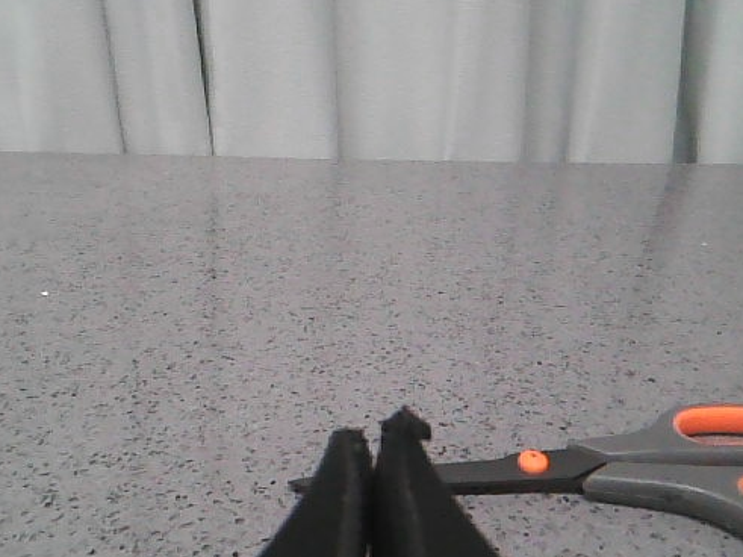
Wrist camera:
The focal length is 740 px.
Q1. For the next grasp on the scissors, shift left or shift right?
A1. right

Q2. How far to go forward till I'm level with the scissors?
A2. approx. 11.2 centimetres

